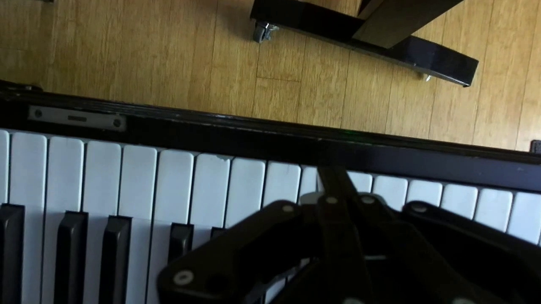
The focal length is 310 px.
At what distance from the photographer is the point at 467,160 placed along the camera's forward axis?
21.3 centimetres

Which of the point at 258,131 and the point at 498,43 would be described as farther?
the point at 498,43

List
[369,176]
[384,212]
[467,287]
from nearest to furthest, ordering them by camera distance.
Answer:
[467,287] → [384,212] → [369,176]

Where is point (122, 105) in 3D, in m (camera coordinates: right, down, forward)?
(-0.112, -0.035, 0.237)

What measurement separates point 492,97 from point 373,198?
1.050m

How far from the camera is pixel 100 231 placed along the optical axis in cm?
20.7

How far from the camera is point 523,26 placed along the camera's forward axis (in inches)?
36.68

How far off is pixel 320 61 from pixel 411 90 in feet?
0.949

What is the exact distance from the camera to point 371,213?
4.63 inches

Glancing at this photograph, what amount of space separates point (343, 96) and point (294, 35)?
0.231 meters

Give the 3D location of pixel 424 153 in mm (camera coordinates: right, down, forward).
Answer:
(106, 1, 214)

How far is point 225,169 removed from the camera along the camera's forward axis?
204mm

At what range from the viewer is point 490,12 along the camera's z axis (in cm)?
92.6

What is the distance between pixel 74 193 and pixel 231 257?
6.37 inches

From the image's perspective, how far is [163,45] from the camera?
0.912m

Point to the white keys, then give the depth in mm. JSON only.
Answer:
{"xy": [245, 186], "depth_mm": 205}

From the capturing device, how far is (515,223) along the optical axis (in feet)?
0.678

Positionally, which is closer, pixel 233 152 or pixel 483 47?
pixel 233 152
